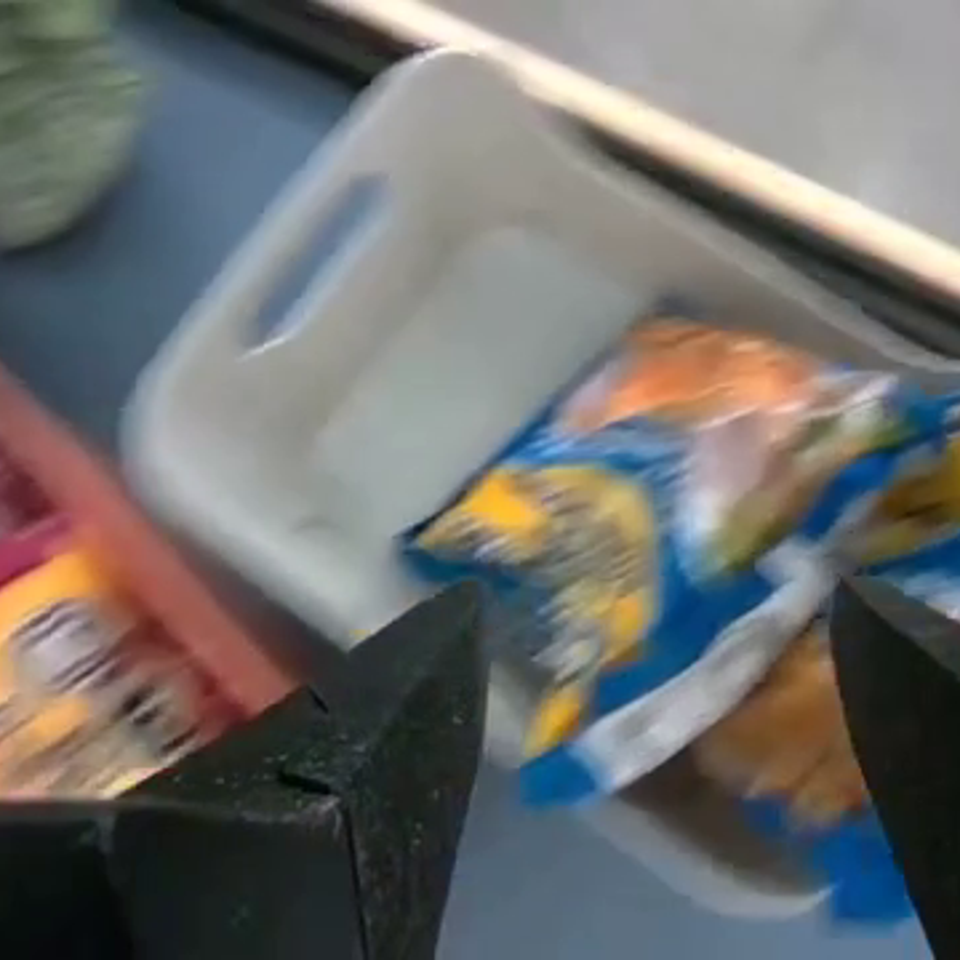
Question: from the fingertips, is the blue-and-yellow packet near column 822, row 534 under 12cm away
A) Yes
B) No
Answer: A

